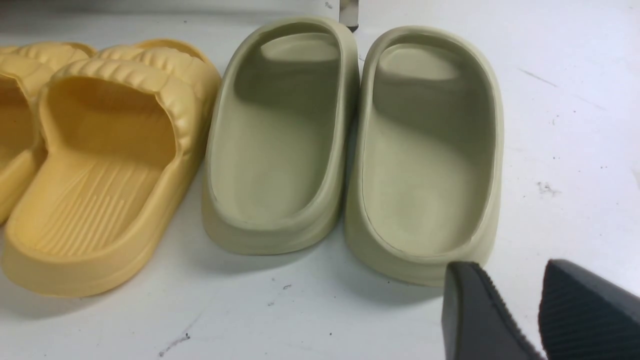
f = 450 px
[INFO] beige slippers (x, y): (x=427, y=153)
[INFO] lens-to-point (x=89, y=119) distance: 0.312 meters
